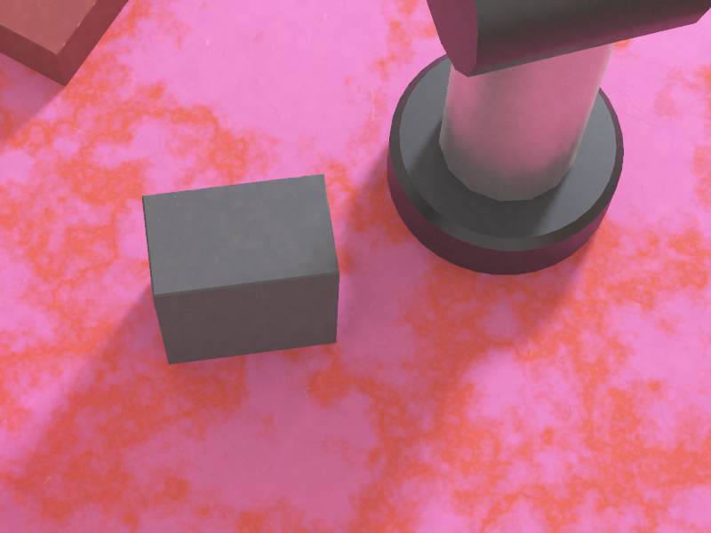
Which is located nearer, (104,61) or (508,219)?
(508,219)

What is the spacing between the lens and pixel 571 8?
0.533 m

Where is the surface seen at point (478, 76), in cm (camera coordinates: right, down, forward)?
(4.6, -7.1, 61.1)

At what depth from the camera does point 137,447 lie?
680 mm

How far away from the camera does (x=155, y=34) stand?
2.478 feet

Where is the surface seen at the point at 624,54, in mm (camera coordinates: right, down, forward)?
(125, -99, 758)

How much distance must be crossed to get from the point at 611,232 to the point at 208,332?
188 millimetres

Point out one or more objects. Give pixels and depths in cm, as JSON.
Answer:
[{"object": "box", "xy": [243, 267], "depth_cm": 62.5}]

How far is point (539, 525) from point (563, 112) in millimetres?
173

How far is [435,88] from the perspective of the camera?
70.9 cm

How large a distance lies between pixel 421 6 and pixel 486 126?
0.147 meters

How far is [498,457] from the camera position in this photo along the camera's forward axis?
0.682 m

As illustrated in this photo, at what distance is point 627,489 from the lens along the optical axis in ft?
2.227

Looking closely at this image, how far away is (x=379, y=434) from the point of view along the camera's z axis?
685 mm

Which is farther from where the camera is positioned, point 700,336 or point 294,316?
point 700,336

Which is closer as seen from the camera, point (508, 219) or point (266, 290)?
point (266, 290)

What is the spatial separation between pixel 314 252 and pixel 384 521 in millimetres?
121

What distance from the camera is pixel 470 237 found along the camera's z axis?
2.246 feet
